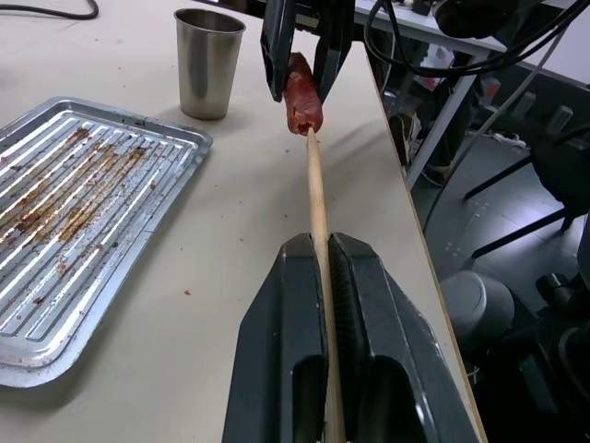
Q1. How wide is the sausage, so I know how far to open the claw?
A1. Approximately 1.6 cm

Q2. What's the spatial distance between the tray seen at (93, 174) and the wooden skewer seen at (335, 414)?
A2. Approximately 25.1 cm

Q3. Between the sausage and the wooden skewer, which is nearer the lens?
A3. The wooden skewer

